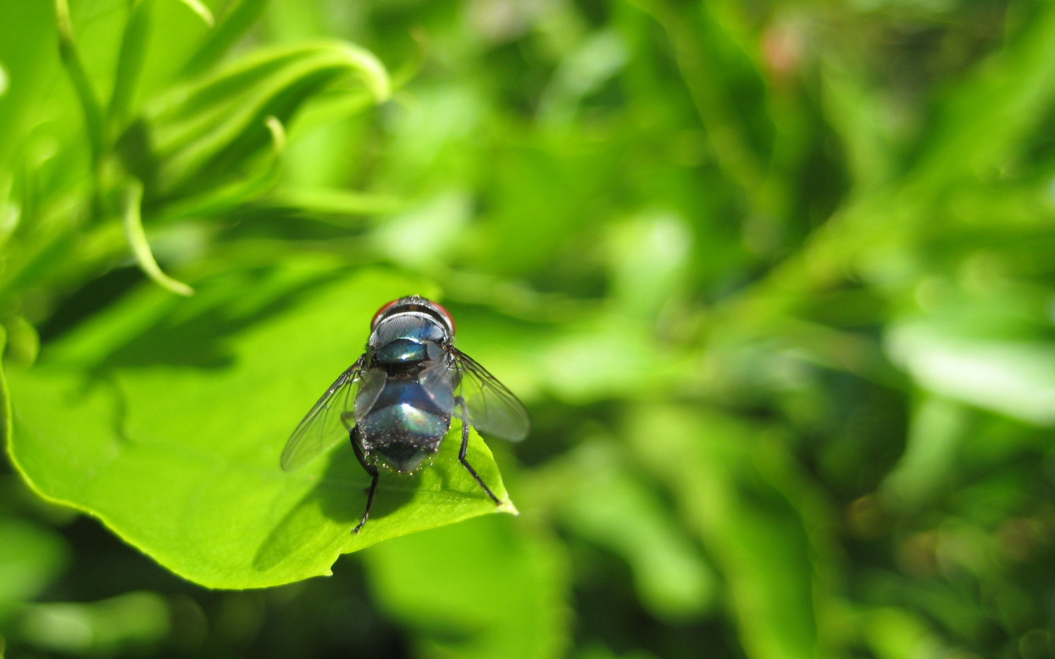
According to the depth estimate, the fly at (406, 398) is 66 mm from the camera.
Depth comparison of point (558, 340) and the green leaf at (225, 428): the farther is point (558, 340).
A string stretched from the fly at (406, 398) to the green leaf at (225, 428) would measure 10 mm.
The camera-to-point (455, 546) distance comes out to 90 mm.
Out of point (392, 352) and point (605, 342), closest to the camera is point (392, 352).
